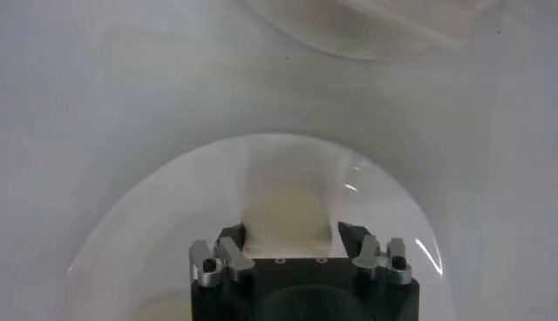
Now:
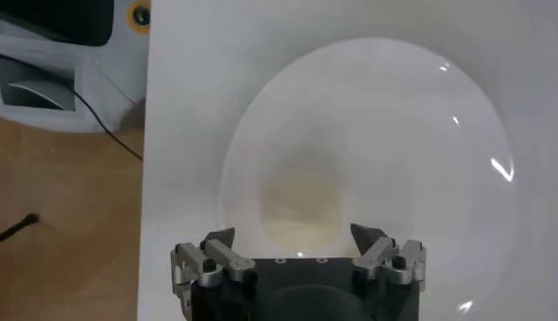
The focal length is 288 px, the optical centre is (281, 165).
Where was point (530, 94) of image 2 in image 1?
[471, 193]
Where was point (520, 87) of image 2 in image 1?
[461, 185]
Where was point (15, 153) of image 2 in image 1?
out of view
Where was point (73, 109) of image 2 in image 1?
out of view
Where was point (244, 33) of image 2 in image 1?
[115, 113]
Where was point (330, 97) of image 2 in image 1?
[221, 200]
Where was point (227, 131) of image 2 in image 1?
[82, 239]
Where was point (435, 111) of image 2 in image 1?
[357, 217]
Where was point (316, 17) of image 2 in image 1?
[214, 97]
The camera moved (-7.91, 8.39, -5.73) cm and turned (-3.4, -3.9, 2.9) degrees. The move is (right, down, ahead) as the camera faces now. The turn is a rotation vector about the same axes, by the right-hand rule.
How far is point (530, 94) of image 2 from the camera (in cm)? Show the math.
In image 1: (471, 193)
Lens distortion: small
Without the rotation = (471, 193) rotated by (3.4, 3.9, -2.9) degrees = (501, 166)
Shift in y = 166 - 94 = 72 px
Pixels from centre = 166 - 165 = 1 px
Depth = (focal length * move down - pixels from centre * move ahead) / shift = (288 * 8.39 - 1 * (-5.73)) / 72 = (2416.32 - (-5.73)) / 72 = 2422.05 / 72 = 33.6 cm
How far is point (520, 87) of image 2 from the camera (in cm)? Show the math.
In image 1: (461, 185)
Lens distortion: small
Without the rotation = (461, 185) rotated by (3.4, 3.9, -2.9) degrees = (490, 158)
Shift in y = 158 - 87 = 71 px
Pixels from centre = 158 - 165 = -7 px
Depth = (focal length * move down - pixels from centre * move ahead) / shift = (288 * 8.39 - (-7) * (-5.73)) / 71 = (2416.32 - 40.11) / 71 = 2376.21 / 71 = 33.5 cm
